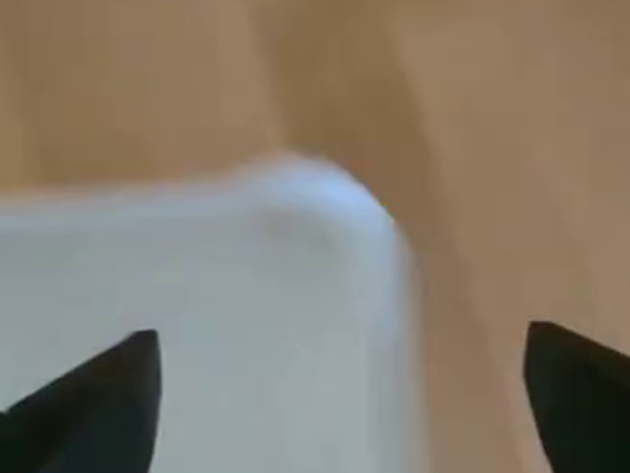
Work out how far point (142, 442) is from the camera's viewpoint. Reply in plain English. Point (142, 442) appears at a camera distance of 9.2 cm.
Range to point (605, 320)? Reply in plain English. Relative to the camera, point (605, 320) sits at a depth of 22.8 cm.
Tell me how far into the scene point (142, 298) sits, measured from the camera. Reply in plain English. The depth of point (142, 298) is 22.3 cm.
Find the depth of point (207, 72). Reply in plain English. In camera coordinates, point (207, 72) has a depth of 22.6 cm.
Find out if point (172, 353) is farther than 33 cm from the camera
(yes/no) no
